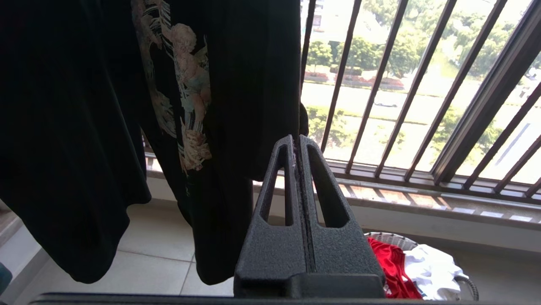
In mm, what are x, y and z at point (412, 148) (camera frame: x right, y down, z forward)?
(572, -22, 1119)

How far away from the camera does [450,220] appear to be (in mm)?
1159

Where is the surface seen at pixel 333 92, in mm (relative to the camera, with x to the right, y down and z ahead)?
(219, -214, 972)

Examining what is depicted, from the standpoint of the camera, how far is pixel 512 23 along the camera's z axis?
0.80 metres

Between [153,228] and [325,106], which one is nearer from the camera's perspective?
[325,106]

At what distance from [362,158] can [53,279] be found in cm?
133.5

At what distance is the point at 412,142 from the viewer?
1098mm

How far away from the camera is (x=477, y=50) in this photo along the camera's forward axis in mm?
838

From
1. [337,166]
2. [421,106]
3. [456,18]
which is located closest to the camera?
[456,18]

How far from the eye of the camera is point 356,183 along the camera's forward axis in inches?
46.48

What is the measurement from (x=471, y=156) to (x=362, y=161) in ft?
1.40

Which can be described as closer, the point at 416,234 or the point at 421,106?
the point at 421,106

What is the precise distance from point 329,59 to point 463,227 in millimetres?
923

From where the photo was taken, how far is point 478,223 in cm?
114.6

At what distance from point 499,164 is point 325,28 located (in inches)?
36.16

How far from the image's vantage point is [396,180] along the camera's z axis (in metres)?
1.15

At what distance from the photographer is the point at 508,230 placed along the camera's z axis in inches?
44.96

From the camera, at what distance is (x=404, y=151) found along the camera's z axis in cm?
113.6

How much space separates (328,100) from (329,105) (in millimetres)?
21

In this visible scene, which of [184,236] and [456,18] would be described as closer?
[456,18]

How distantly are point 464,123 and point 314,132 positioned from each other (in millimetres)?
549

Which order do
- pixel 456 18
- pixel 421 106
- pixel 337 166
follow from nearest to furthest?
pixel 456 18 < pixel 421 106 < pixel 337 166

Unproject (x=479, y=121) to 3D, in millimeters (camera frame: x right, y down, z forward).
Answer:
(739, -113, 977)
